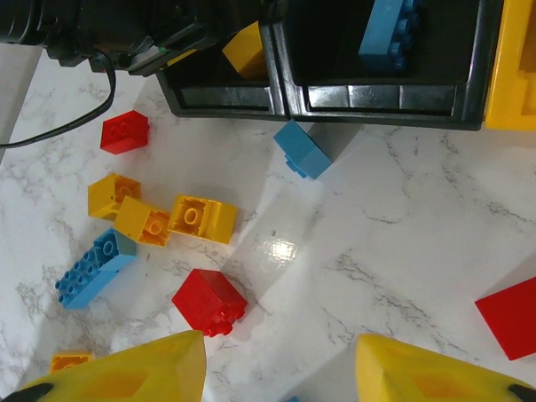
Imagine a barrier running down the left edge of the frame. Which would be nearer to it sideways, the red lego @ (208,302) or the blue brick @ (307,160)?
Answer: The red lego
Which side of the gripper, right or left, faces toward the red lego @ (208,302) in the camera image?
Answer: Left
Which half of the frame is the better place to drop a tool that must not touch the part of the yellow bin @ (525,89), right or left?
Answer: Left
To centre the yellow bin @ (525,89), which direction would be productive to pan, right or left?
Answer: Right
